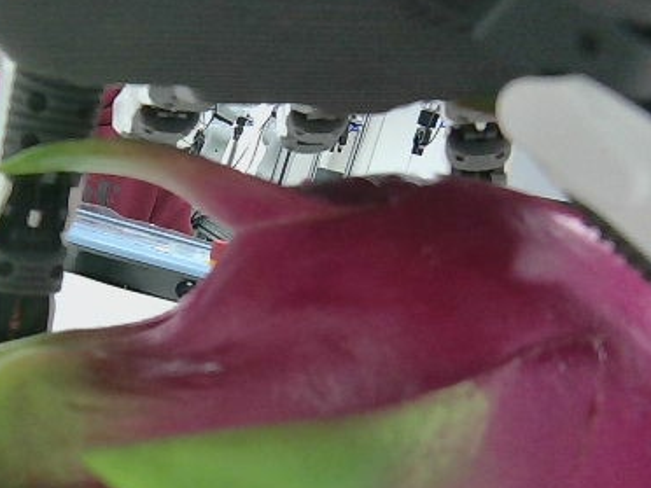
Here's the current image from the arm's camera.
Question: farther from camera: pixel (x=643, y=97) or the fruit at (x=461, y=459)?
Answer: fruit at (x=461, y=459)

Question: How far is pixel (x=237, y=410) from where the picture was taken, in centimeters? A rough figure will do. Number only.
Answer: 11

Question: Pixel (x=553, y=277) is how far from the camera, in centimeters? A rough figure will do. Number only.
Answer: 12

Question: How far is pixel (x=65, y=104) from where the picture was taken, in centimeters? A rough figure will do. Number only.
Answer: 12

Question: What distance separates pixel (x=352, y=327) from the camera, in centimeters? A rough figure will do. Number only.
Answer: 11

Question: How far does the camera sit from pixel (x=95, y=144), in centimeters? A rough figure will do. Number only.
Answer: 13

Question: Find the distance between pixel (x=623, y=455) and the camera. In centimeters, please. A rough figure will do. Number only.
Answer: 11

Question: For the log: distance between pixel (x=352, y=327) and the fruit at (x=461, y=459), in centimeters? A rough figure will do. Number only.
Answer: 2

